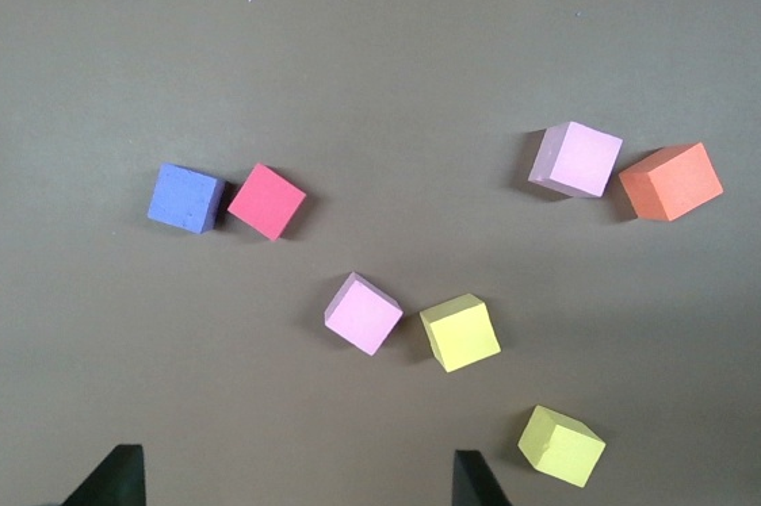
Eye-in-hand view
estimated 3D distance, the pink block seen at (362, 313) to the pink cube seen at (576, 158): 274 mm
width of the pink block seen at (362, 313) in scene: 69 mm
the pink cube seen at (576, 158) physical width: 77 mm
